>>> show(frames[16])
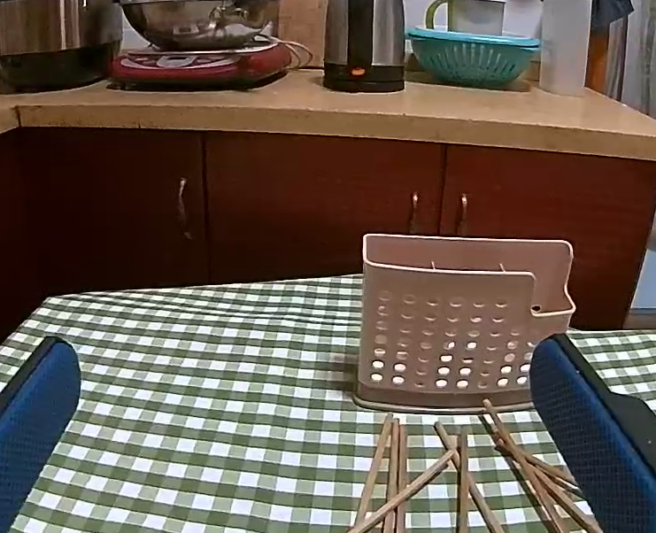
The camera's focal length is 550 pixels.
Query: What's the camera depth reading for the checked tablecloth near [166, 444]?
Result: around 17.0 inches
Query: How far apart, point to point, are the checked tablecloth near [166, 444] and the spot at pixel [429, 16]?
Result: around 37.3 inches
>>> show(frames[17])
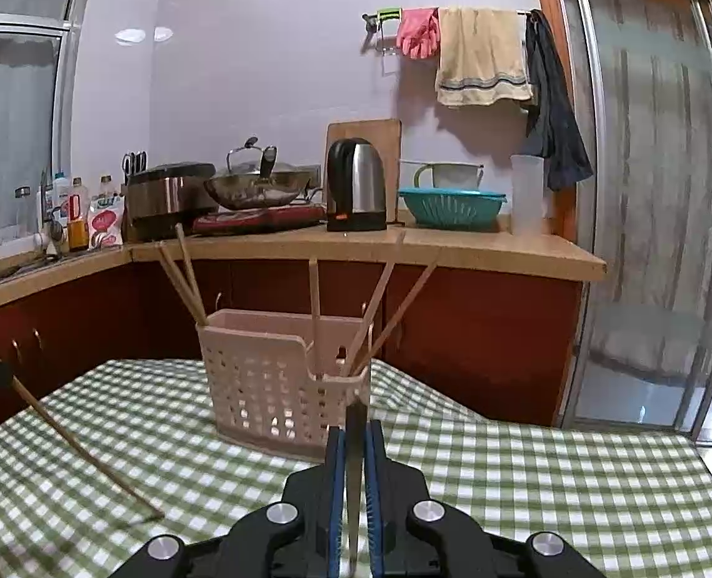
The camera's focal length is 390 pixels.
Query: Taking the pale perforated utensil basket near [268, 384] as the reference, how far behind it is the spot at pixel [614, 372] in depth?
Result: around 37.0 inches
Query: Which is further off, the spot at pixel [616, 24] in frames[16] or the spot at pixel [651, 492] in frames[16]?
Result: the spot at pixel [616, 24] in frames[16]
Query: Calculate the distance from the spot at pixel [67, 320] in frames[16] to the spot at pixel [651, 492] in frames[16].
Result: around 24.5 inches
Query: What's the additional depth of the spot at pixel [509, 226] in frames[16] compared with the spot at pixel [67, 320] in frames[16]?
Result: around 9.4 inches
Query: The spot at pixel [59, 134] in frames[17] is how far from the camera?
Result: around 46.6 inches
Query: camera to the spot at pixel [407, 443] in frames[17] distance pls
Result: around 16.4 inches
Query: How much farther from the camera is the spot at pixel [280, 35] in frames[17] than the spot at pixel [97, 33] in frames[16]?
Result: 11.9 inches
